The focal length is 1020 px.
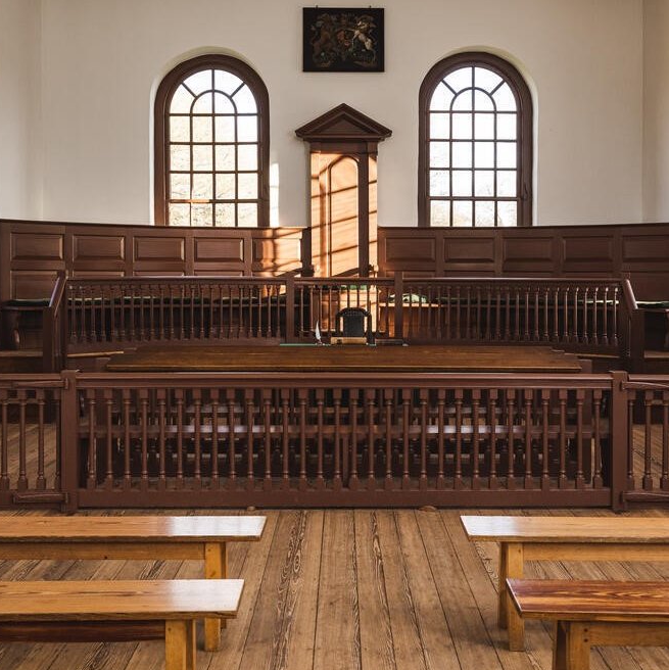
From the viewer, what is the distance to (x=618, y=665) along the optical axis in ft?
11.0

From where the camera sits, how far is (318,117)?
475 inches

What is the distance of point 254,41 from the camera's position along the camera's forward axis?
39.8ft

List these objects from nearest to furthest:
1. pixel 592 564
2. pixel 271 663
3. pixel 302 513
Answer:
pixel 271 663 < pixel 592 564 < pixel 302 513

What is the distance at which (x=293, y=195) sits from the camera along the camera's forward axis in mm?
12311

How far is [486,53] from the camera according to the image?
12342 millimetres

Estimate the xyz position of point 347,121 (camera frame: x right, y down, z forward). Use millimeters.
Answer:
(157, -2517, 12085)

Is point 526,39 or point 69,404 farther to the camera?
point 526,39

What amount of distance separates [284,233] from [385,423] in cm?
622

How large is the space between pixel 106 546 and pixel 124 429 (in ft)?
7.06

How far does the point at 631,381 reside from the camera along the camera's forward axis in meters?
5.59

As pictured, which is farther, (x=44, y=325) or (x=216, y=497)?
(x=44, y=325)

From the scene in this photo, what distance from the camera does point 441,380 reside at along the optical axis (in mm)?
5666

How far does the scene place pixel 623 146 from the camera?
12.1m

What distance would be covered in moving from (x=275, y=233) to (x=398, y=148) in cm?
178

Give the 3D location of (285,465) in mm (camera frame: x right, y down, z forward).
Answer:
(-271, 721, 5651)

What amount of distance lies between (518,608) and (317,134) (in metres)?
9.89

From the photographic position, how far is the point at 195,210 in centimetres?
1252

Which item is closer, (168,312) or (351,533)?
(351,533)

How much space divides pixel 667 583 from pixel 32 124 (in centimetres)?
1041

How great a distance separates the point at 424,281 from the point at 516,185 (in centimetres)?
344

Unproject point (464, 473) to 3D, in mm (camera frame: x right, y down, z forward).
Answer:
(808, 863, 6353)

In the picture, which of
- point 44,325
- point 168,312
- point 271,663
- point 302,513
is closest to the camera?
point 271,663
